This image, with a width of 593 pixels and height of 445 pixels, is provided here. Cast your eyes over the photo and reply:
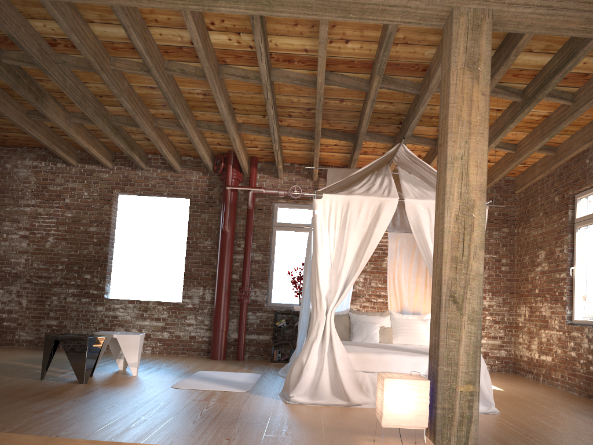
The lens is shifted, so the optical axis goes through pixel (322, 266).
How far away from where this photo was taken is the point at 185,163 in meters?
8.75

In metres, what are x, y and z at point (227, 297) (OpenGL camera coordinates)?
(-1.54, -0.50, -8.33)

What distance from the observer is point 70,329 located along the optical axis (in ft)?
27.9

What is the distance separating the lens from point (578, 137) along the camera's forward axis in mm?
6814

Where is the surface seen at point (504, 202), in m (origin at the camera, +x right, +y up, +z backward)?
(3.15, 1.11, -8.85)

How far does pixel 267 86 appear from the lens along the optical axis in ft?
18.1

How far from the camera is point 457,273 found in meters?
3.48

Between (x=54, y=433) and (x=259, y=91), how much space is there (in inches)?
173

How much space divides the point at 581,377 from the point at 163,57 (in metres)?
6.31

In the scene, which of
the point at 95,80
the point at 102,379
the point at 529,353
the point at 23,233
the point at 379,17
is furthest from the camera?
the point at 23,233

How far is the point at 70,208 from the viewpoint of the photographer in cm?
864

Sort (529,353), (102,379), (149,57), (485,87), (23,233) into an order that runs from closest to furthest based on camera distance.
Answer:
(485,87)
(149,57)
(102,379)
(529,353)
(23,233)

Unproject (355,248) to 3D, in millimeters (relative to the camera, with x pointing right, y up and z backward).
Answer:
(345, 182, -5212)

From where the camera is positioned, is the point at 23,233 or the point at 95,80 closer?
the point at 95,80

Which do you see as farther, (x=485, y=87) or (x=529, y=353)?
(x=529, y=353)

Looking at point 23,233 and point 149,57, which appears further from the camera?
point 23,233

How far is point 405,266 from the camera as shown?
293 inches

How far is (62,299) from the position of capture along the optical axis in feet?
28.0

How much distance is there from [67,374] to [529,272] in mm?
6799

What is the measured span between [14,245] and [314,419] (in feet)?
22.5

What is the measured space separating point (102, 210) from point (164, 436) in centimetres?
616

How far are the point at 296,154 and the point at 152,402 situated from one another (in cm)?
496

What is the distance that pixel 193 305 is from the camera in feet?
28.1
